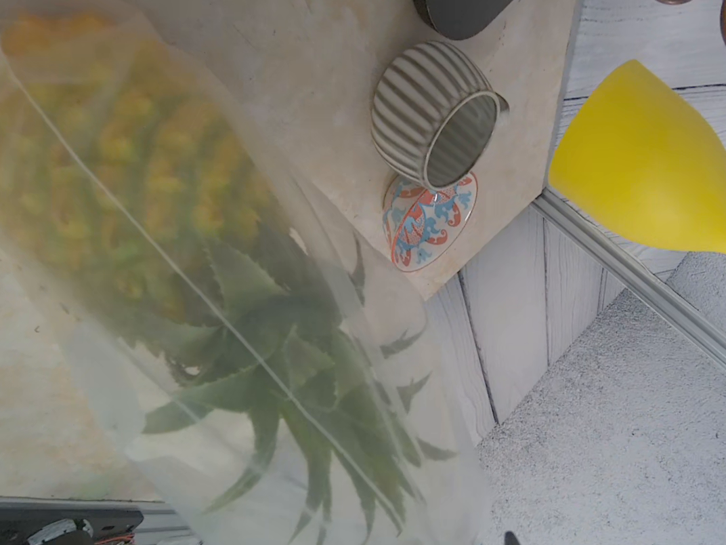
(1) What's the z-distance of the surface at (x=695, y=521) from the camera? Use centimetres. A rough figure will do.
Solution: Approximately 60 cm.
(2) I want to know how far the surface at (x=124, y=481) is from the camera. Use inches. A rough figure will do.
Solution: I'd estimate 20 in.
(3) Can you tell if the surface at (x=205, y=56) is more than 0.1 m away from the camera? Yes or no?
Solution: yes
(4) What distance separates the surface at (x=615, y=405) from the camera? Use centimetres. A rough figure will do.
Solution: Looks like 69 cm.
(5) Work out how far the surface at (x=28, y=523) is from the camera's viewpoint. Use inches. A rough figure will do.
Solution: It's roughly 17 in from the lens.
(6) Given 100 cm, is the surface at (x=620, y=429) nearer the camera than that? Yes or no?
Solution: yes
